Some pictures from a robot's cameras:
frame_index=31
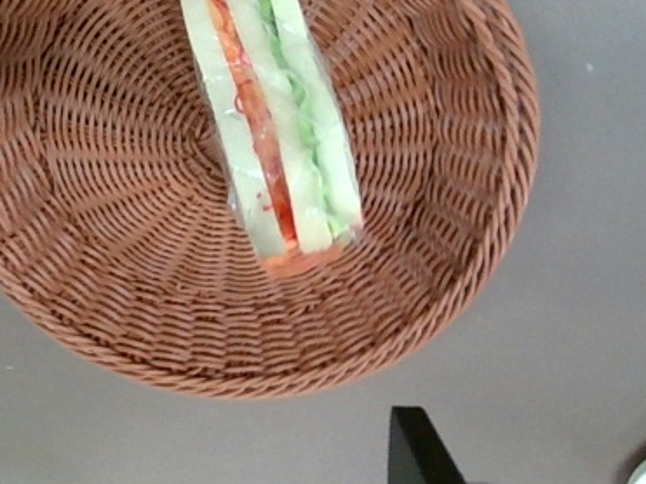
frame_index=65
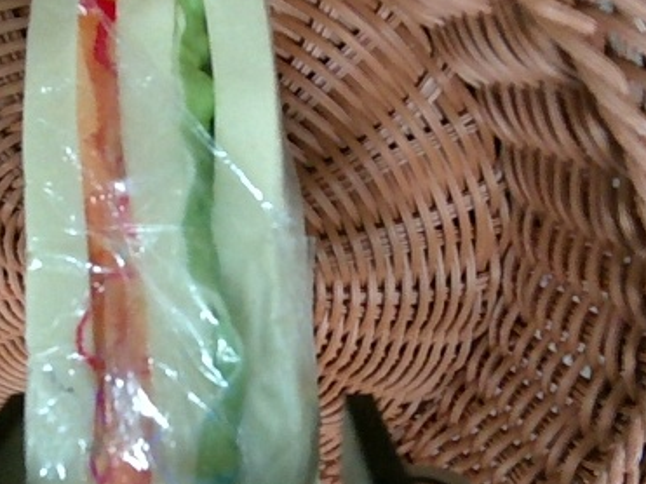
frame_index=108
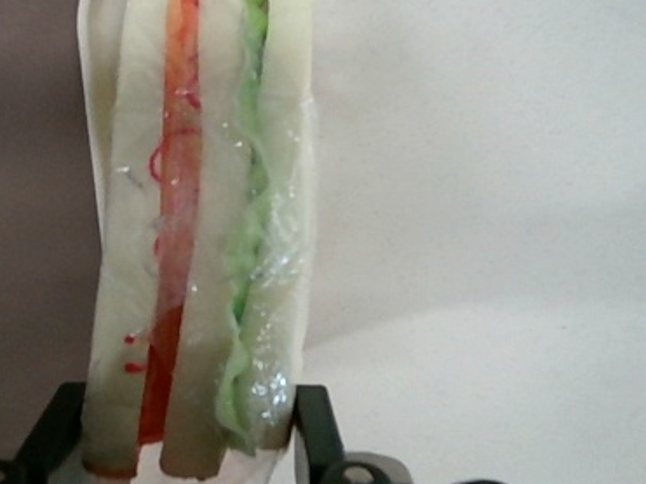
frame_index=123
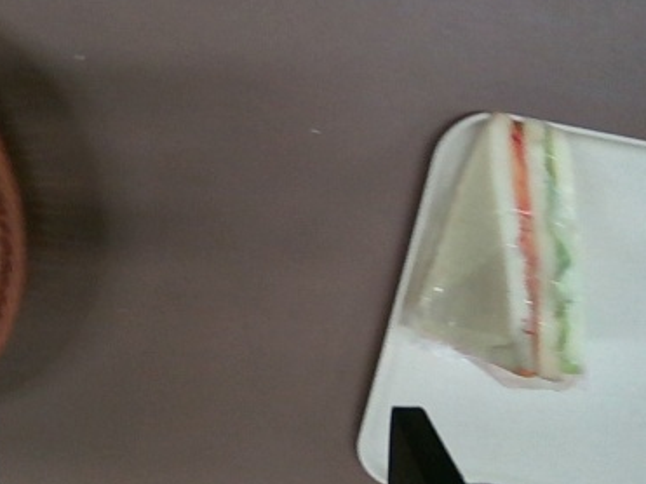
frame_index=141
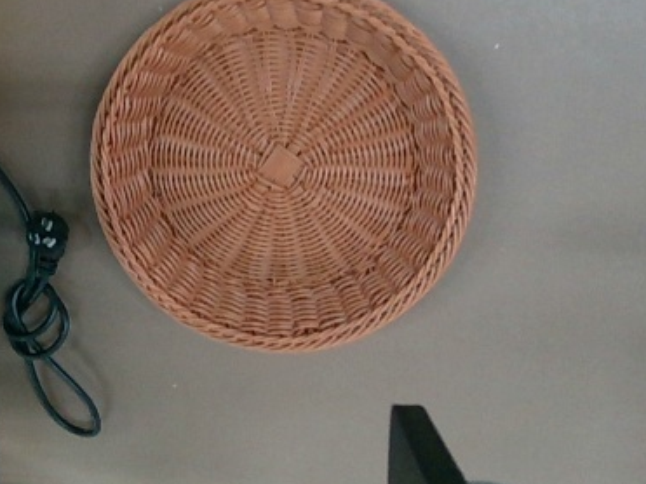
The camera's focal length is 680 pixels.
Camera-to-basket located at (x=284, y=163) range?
0.544 m

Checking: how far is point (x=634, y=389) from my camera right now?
0.638 m

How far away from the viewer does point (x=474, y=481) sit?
0.671 m

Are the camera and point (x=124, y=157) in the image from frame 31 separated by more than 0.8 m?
No

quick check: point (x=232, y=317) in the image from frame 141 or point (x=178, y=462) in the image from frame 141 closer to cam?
Point (x=232, y=317) in the image from frame 141

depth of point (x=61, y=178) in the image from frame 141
0.562 m

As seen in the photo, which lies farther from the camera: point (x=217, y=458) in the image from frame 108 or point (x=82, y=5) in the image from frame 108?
Point (x=82, y=5) in the image from frame 108

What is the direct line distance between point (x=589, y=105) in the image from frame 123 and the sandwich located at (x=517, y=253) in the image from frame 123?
0.112 m

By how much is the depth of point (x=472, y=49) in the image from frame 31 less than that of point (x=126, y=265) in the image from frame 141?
0.220 m

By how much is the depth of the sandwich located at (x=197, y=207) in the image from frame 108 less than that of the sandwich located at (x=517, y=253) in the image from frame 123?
0.227 m

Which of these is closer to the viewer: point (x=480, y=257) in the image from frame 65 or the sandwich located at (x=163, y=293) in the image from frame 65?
The sandwich located at (x=163, y=293) in the image from frame 65

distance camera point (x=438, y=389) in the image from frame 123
0.463 m

